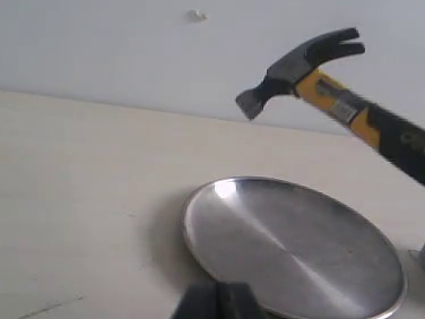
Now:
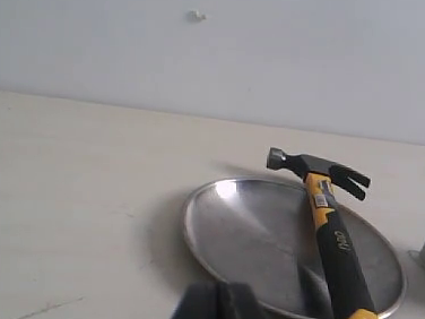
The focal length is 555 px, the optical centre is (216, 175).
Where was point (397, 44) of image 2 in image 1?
[397, 44]
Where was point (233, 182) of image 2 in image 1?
[232, 182]
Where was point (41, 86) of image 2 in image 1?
[41, 87]
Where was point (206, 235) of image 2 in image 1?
[206, 236]
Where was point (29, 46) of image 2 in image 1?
[30, 47]
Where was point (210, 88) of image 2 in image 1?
[211, 88]
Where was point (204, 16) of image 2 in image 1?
[204, 15]
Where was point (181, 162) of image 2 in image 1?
[181, 162]
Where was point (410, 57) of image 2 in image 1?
[411, 56]
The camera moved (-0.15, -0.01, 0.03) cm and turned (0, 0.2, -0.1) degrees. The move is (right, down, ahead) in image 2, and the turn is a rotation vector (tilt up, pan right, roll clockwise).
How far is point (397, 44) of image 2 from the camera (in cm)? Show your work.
Match in image 1: (397, 44)
Lens distortion: small
Corrected for the turn = (397, 44) rotated by (0, -0.2, 0.1) degrees = (395, 44)
Disparity in x = 395 − 397 = -2 px, too small to triangulate
Estimated depth ≈ 72.5 cm
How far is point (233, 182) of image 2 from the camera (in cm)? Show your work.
Match in image 1: (232, 182)
Lens distortion: small
Corrected for the turn = (232, 182) rotated by (0, -0.2, 0.1) degrees = (230, 182)
Disparity in x = 230 − 233 = -3 px, too small to triangulate
Estimated depth ≈ 54.7 cm
